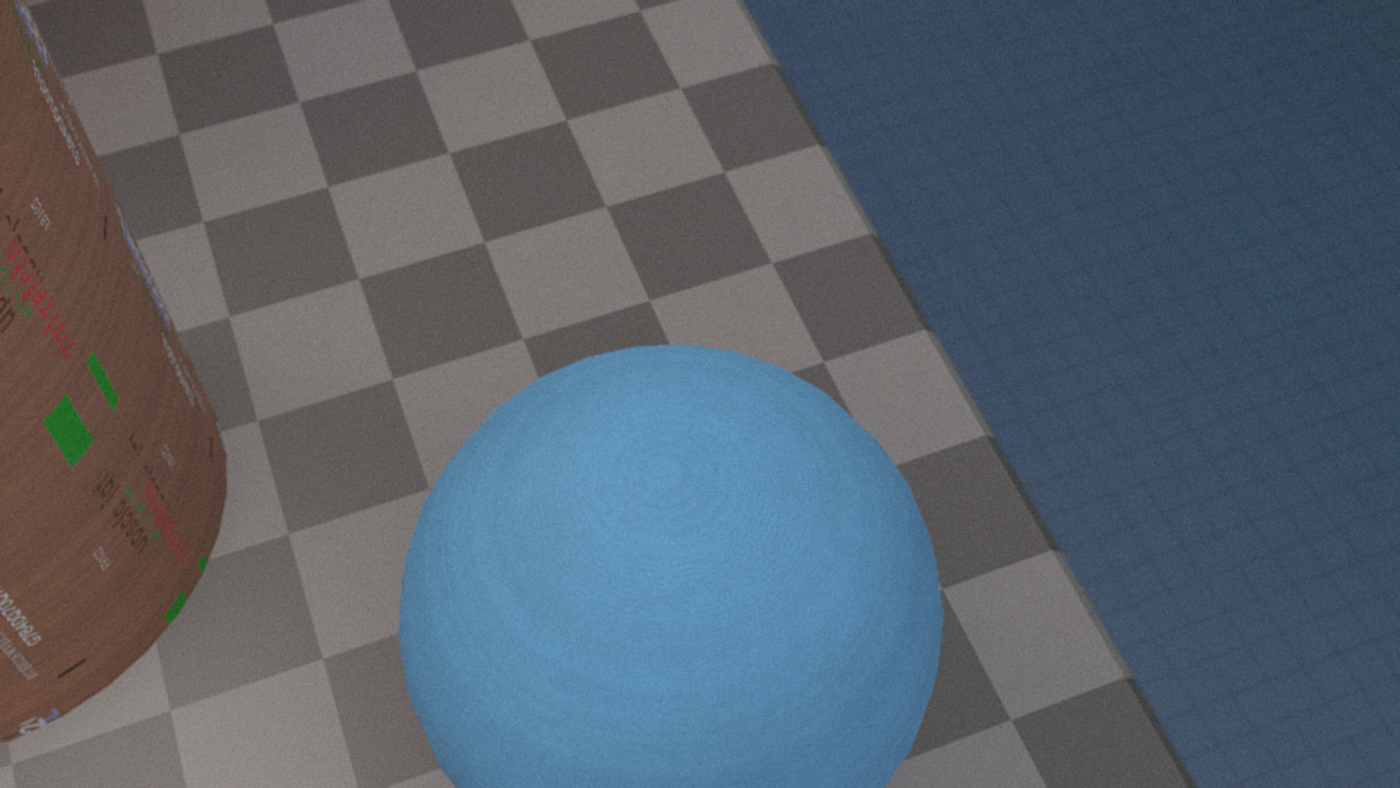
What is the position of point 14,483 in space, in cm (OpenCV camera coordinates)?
(-8.0, 1.0, 18.8)

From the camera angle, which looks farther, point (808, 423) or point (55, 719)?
point (55, 719)

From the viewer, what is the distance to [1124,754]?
0.740ft

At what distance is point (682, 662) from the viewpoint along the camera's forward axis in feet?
0.551

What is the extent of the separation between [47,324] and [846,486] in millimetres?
92

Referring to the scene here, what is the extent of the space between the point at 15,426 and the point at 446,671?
0.057 meters

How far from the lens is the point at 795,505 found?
0.574 feet

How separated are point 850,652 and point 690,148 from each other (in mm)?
137

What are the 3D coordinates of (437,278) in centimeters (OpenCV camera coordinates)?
(-4.4, -2.0, 27.4)

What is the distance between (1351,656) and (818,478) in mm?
857

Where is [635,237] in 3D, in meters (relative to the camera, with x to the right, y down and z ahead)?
(-0.011, -0.027, 0.279)

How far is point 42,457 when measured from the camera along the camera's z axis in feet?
0.624

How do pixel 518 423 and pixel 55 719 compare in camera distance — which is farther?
pixel 55 719

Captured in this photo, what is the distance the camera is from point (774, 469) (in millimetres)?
177

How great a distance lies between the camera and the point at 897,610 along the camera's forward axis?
0.180 m

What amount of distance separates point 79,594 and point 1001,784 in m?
0.126

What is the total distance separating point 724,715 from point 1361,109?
3.773 ft

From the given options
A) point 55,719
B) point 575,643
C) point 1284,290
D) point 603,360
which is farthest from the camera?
point 1284,290

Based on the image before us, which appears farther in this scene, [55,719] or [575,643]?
[55,719]

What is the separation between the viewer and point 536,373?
0.263 m

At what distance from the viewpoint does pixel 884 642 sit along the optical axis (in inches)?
7.00

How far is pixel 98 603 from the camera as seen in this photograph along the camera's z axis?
21.4cm

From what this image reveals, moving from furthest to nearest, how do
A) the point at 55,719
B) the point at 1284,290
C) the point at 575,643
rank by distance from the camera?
the point at 1284,290
the point at 55,719
the point at 575,643
